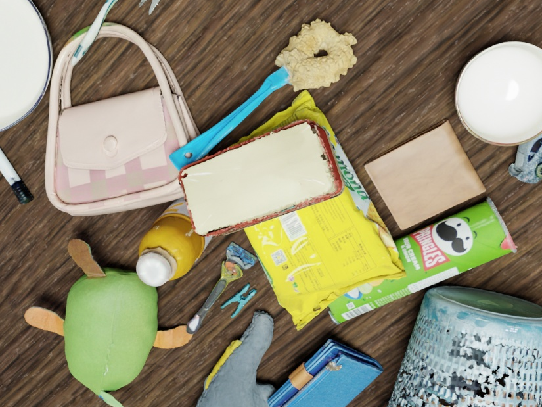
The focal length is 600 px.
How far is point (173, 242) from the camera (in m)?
0.68
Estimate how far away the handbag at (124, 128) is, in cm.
75.7
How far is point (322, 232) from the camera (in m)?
0.69
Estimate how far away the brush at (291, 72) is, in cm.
69.7
